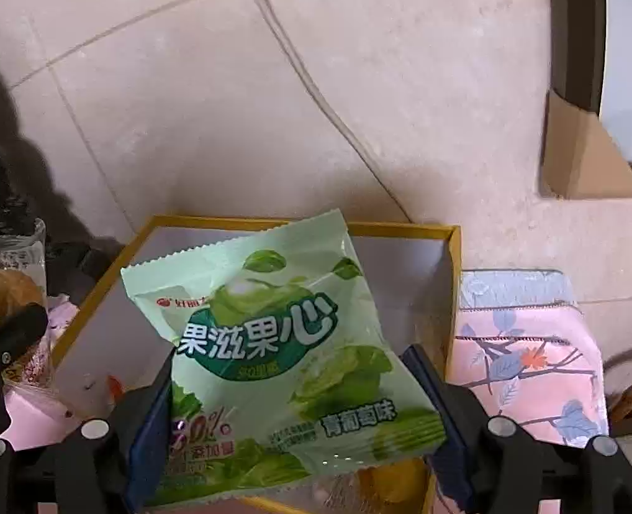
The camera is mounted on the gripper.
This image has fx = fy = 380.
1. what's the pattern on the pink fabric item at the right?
It has branches with blue-grey leaves and an orange flower.
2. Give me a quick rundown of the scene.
A black two-fingered gripper is holding a light green snack bag with Chinese text over an open box with yellow edges. A pink patterned fabric item lies to the right of the box, and a clear container is at the left edge. A cable runs across the tiled floor behind the box.
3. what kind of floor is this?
Pale beige tile
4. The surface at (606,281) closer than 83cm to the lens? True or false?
true
